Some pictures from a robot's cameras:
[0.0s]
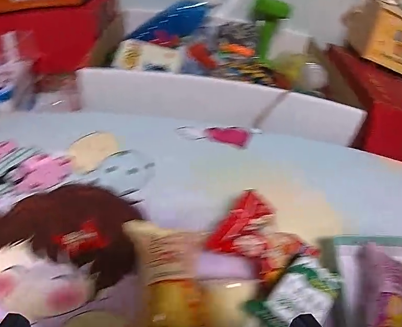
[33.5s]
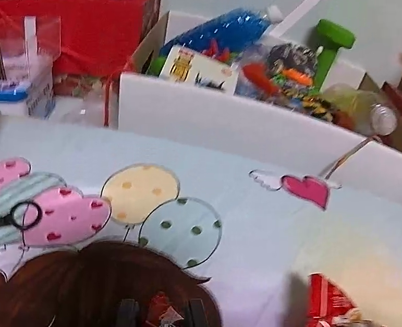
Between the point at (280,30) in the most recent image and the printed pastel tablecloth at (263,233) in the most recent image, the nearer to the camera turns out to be the printed pastel tablecloth at (263,233) in the most recent image.
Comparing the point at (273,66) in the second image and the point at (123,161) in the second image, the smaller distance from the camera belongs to the point at (123,161) in the second image.
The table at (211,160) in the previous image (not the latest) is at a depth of 0.35 m.
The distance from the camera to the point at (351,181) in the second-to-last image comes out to 0.37 m.
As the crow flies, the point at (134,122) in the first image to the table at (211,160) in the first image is 0.11 m.
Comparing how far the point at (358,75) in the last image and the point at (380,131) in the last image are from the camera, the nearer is the point at (380,131) in the last image.
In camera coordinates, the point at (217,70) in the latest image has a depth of 0.43 m.
